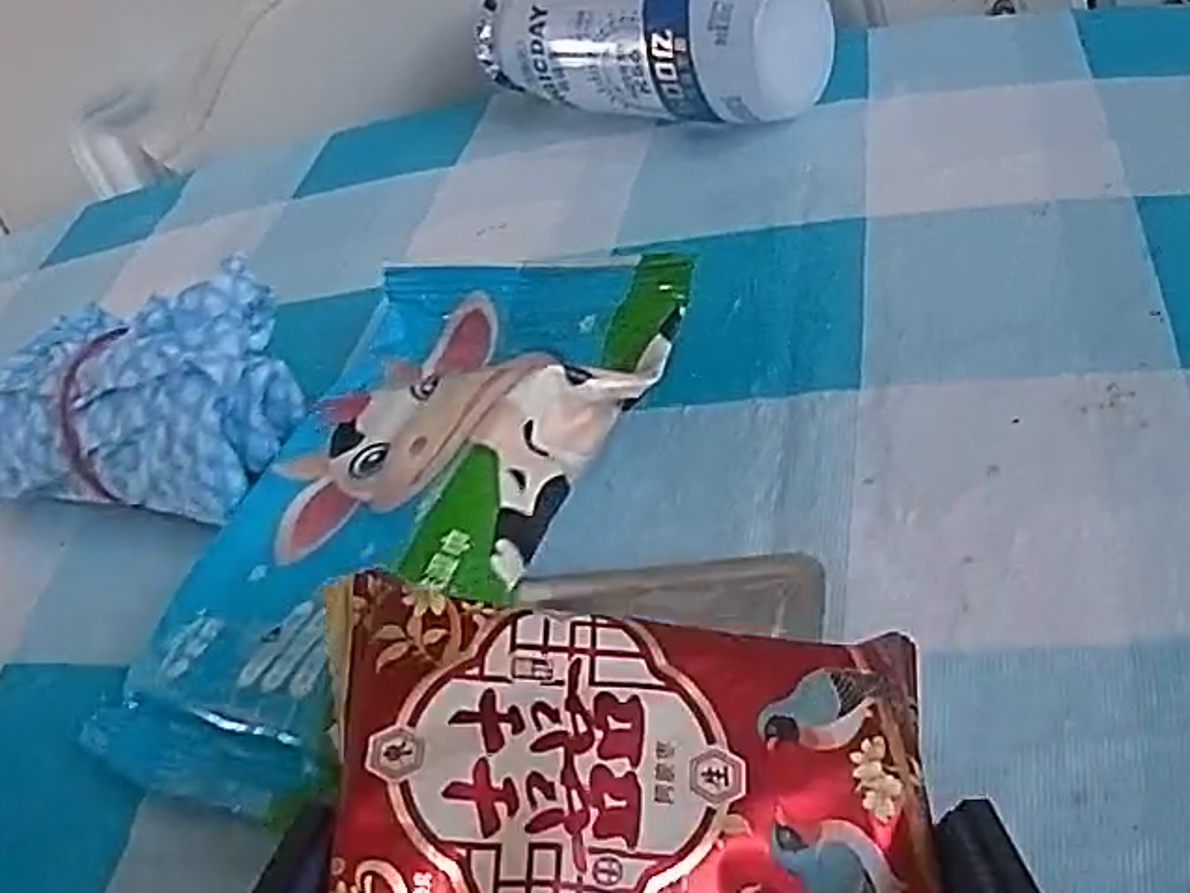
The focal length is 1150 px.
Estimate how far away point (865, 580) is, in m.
0.171
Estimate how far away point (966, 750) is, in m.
0.147
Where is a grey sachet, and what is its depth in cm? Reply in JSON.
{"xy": [692, 587], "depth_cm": 17.4}
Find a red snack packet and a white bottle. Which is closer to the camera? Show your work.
Red snack packet: at (634, 815), depth ≈ 11.0 cm
White bottle: at (652, 38), depth ≈ 25.5 cm
Comparison: 11.0 < 25.5
Answer: red snack packet
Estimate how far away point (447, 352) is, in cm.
21.8
